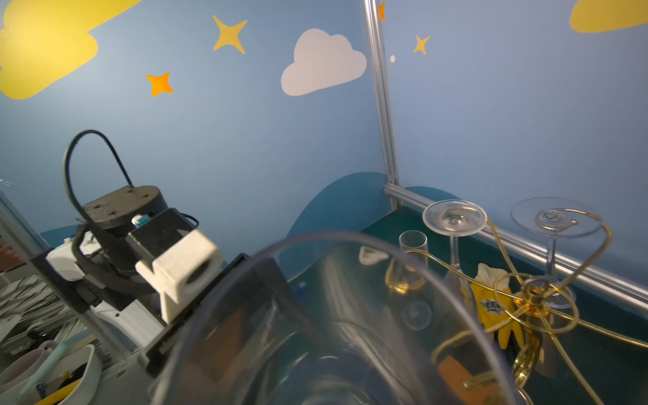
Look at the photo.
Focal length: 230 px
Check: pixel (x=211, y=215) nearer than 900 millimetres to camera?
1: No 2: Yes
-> 2: Yes
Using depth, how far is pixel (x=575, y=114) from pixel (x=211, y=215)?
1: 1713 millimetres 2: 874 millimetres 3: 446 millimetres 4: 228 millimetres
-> 2: 874 millimetres
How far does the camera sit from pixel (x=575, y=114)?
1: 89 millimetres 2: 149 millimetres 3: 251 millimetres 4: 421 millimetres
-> 4: 421 millimetres
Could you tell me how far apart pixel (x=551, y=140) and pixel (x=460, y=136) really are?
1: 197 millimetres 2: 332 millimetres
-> 1: 197 millimetres
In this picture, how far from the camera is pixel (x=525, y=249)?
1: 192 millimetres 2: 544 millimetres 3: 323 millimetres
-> 2: 544 millimetres
